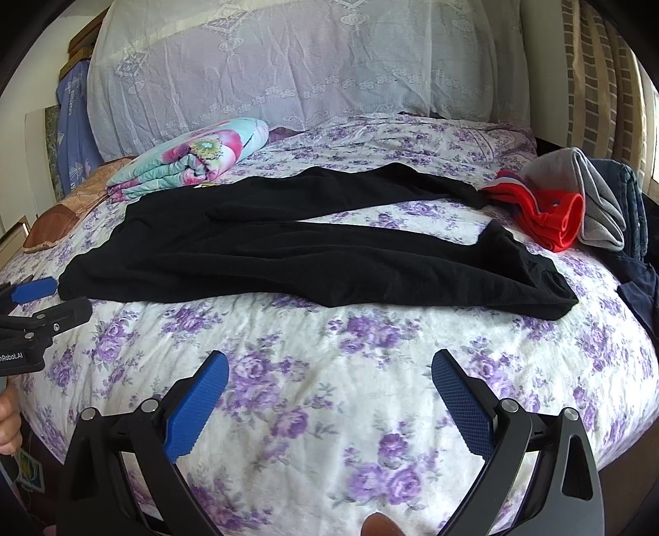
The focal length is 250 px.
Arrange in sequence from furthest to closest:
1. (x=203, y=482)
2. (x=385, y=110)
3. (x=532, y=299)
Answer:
(x=385, y=110)
(x=532, y=299)
(x=203, y=482)

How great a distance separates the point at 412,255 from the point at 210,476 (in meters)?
0.21

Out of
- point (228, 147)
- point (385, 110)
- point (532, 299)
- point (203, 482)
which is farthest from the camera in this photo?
point (385, 110)

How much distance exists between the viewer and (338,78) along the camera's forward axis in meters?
0.65

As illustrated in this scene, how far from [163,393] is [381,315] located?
0.579 ft

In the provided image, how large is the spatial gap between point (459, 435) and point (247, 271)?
19.8 centimetres

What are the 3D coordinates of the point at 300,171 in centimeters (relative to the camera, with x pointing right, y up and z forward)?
(-7.5, 26.4, 56.8)

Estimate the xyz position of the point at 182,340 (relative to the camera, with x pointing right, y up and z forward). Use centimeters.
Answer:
(-12.4, -4.9, 18.1)

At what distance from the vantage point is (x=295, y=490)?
0.10m

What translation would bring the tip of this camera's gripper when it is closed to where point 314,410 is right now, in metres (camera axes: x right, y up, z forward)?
(-0.011, -0.039, 0.005)

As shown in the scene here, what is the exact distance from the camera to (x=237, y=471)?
0.10 meters

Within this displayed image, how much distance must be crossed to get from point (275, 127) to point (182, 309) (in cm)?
83.7

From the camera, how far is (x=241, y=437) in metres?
0.12

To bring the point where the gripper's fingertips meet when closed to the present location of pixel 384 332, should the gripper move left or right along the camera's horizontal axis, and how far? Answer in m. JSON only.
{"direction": "right", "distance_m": 0.037}

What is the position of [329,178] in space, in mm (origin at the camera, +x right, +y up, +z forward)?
(-3, 188, 438)

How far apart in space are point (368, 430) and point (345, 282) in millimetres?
110

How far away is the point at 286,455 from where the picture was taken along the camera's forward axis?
0.11 metres

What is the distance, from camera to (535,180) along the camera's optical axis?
0.36 metres

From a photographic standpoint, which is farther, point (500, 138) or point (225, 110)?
point (225, 110)

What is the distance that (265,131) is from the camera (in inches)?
30.14

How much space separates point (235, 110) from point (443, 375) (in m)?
1.01

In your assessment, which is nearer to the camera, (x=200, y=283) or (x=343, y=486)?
(x=343, y=486)

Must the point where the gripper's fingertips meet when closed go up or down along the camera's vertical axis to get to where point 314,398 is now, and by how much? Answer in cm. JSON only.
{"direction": "down", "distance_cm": 3.3}

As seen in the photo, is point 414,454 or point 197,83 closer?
point 414,454

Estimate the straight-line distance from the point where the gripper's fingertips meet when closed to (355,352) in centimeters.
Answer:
4.3

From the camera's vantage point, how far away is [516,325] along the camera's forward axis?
0.584 feet

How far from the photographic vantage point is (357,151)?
0.66m
